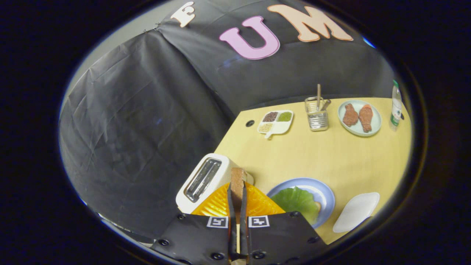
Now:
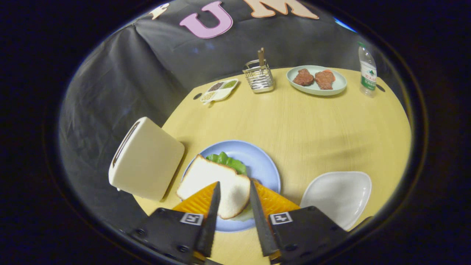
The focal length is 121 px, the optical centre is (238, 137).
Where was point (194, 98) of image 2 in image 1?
[246, 124]
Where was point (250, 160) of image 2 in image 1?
[316, 193]
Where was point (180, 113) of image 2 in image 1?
[235, 140]
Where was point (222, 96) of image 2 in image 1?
[282, 130]
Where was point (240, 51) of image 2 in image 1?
[289, 78]
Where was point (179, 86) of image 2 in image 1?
[225, 108]
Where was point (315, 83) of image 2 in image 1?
[359, 122]
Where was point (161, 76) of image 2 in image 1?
[205, 96]
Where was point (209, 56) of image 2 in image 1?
[257, 81]
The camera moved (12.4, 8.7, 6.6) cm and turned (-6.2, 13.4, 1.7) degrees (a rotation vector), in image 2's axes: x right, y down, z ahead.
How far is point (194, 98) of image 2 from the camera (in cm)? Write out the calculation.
In image 1: (246, 124)
Lens distortion: too large to triangulate
Depth ≈ 58.4 cm
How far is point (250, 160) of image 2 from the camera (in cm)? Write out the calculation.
In image 1: (316, 193)
Lens distortion: too large to triangulate
Depth ≈ 23.1 cm
